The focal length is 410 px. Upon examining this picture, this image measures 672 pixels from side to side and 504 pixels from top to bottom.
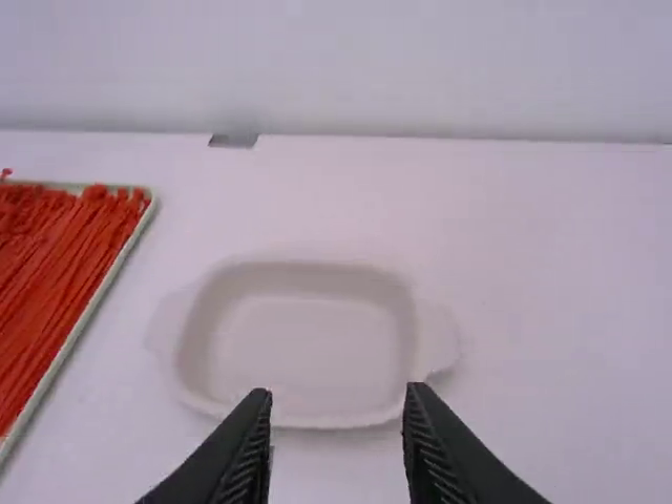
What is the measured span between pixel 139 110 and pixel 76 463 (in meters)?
0.472

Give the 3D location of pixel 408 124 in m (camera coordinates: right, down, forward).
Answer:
(0.095, -0.176, 0.548)

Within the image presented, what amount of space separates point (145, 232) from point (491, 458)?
0.458 metres

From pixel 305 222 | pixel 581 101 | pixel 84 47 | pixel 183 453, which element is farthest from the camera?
pixel 84 47

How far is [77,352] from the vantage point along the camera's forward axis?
35.7 centimetres

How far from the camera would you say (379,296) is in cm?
36.5

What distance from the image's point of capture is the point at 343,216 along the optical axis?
1.475ft

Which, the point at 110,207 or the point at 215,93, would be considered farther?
the point at 215,93

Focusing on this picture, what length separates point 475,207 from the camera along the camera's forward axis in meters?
0.448

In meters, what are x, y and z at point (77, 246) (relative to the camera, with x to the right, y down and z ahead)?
(-0.271, -0.011, 0.425)

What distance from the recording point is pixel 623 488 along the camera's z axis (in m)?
0.268

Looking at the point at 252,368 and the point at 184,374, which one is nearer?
the point at 184,374

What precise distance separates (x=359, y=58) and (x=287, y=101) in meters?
0.113

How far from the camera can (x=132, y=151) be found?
0.556 metres

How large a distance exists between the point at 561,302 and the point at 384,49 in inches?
13.37

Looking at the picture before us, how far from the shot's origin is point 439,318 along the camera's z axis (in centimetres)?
34.9

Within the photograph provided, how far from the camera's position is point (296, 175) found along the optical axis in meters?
0.502
